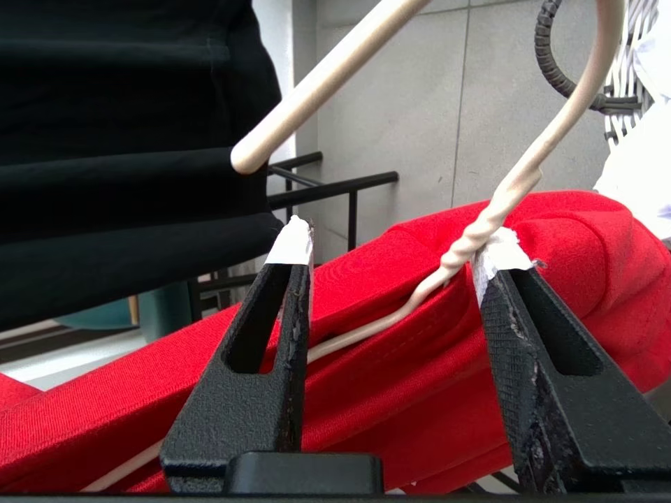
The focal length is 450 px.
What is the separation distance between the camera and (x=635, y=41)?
390 millimetres

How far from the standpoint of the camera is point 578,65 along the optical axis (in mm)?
801

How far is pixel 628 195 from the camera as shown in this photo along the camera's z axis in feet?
1.280

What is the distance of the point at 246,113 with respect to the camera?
537 millimetres
